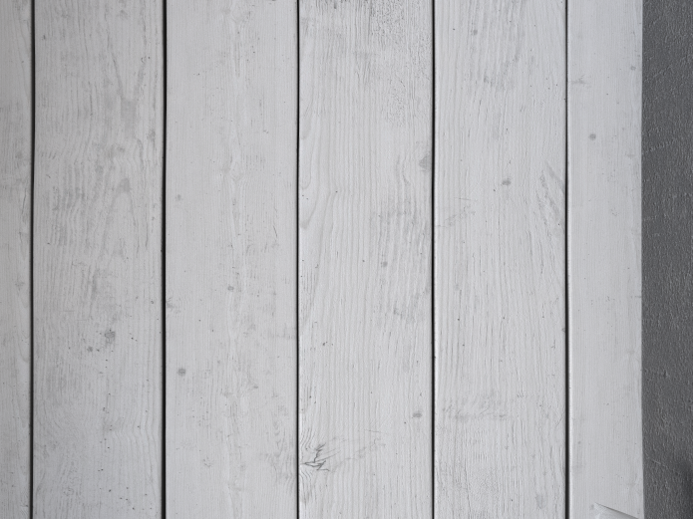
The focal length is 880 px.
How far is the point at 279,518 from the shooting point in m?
1.14

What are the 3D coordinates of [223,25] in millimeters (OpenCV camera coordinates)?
(-159, -303, 1141)

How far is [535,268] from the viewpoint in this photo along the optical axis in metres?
1.16

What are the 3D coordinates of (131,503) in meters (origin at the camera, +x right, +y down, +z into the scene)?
(-0.28, 0.32, 1.13)

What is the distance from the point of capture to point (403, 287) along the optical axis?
3.77 ft

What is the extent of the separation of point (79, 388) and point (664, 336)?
28.5 inches

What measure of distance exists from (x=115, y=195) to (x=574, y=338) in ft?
2.04

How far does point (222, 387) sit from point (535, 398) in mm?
405

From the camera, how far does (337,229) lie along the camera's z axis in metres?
1.15

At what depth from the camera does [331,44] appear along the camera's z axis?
1.15m

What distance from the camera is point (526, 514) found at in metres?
1.15

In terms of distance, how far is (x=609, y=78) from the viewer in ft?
3.83

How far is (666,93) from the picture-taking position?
3.46 ft

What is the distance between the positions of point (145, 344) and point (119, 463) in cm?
16

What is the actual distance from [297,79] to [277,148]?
0.10 meters

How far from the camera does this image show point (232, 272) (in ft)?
3.73

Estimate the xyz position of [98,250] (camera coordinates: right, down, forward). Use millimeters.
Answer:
(-321, -12, 1128)

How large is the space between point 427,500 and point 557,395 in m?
0.22
